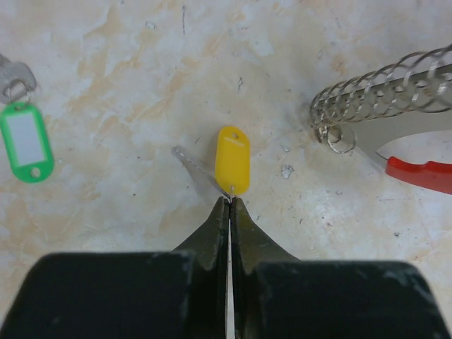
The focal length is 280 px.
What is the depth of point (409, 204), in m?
0.19
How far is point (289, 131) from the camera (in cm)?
18.4
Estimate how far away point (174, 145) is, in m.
0.17
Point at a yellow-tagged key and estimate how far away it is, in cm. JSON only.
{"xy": [233, 146], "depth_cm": 16.5}
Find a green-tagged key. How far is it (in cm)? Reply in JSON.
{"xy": [22, 127], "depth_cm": 16.2}
